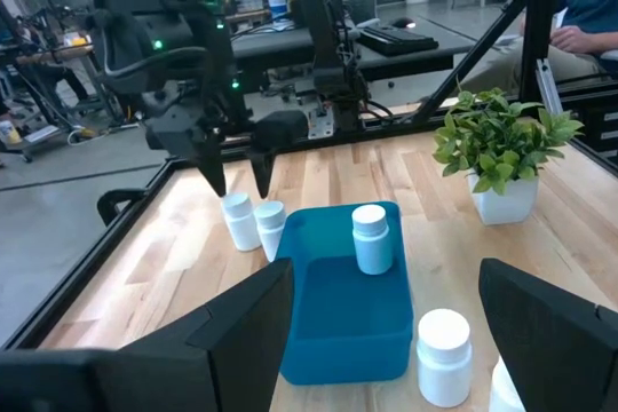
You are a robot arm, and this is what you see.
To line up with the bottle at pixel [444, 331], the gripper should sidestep right.
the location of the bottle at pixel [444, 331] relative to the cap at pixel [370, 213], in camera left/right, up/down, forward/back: 46 mm right, 79 mm down and 120 mm back
